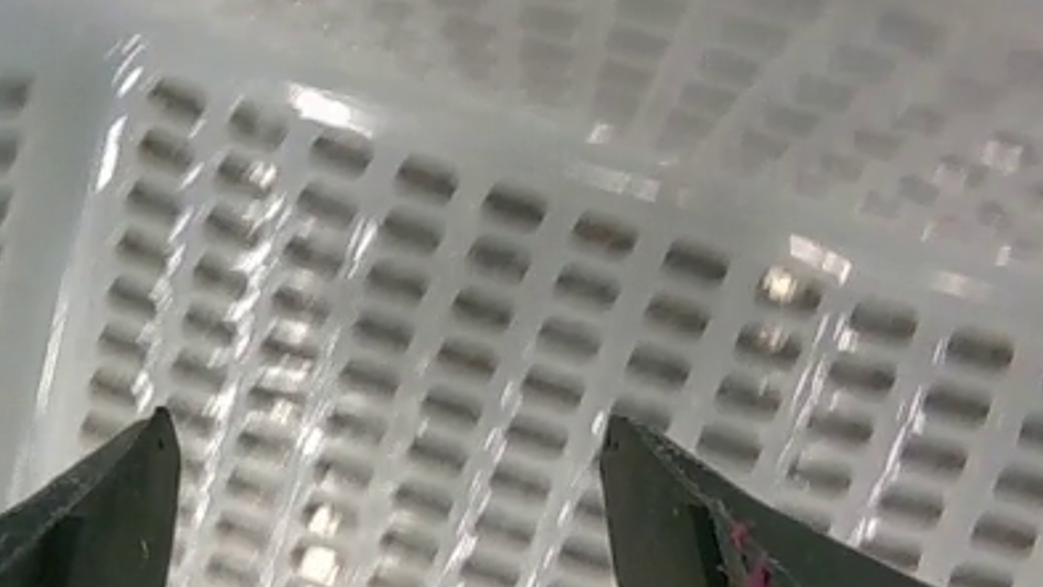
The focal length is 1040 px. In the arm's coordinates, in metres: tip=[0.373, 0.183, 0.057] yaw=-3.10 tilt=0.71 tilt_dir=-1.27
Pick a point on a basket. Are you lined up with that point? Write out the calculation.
Basket: pixel (412, 160)
Spot straight below the gripper: (441, 376)
Error right in the picture ~ -0.004 m
Error up in the picture ~ 0.038 m
Picture right, in the arm's axes = (cos(yaw), sin(yaw)) = (cos(-3.10), sin(-3.10)) = (-0.999, -0.042)
Picture up, in the arm's axes = (-sin(yaw), cos(yaw)) = (0.042, -0.999)
Move = error right * picture right + error up * picture up = -0.004 * (-0.999, -0.042) + 0.038 * (0.042, -0.999) = (0.006, -0.038) m
New position = tip + move = (0.373, 0.183) + (0.006, -0.038) = (0.379, 0.145) m
Length of the move = sqrt(0.006**2 + (-0.038)**2) = 0.038 m
Lined up (within 0.02 m)? 0.038 >= 0.02, so no
